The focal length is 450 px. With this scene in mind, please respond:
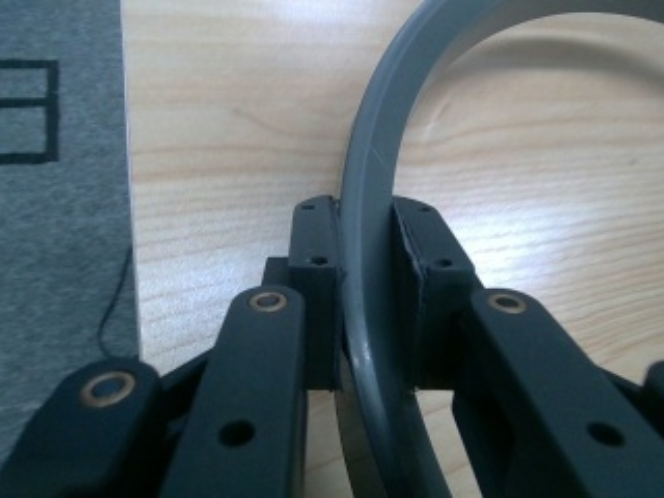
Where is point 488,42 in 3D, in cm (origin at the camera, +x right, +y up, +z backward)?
(6.4, 8.4, -18.1)

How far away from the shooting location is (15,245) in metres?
0.717

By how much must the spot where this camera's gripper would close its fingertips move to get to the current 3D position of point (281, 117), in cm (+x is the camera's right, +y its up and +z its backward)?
(-2.2, 3.9, -4.1)

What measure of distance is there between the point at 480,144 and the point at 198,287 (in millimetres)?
109

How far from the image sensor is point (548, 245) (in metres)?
0.153

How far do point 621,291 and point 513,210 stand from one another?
0.046m

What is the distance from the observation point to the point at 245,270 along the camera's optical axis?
128mm

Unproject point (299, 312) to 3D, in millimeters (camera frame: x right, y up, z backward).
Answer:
(-5, -10, -73)

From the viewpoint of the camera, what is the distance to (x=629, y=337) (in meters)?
0.147

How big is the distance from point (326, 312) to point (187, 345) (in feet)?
0.175

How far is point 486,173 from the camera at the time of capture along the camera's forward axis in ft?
0.518

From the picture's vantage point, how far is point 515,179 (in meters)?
0.160

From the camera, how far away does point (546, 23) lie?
0.192m

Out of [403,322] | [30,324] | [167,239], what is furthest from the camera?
[30,324]

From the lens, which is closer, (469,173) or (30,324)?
(469,173)

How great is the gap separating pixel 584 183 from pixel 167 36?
157 mm

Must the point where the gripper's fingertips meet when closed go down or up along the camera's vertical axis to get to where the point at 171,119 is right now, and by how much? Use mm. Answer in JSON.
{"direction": "up", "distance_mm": 36}

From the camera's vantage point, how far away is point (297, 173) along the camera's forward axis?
0.142 meters

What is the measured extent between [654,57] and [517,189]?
0.112 metres

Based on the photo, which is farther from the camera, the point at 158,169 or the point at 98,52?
the point at 98,52

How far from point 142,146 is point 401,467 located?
0.113m

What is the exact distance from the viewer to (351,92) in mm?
158

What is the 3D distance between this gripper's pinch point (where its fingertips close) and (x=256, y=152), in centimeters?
5.2

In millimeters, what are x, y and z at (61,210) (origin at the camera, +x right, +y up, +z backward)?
(-451, 64, -749)

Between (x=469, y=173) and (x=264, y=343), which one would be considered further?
(x=469, y=173)

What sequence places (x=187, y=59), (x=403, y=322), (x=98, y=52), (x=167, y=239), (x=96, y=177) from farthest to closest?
(x=98, y=52) → (x=96, y=177) → (x=187, y=59) → (x=167, y=239) → (x=403, y=322)

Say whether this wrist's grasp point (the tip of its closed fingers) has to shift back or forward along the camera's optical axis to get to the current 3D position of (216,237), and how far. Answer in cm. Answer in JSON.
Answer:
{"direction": "forward", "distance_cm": 2.2}
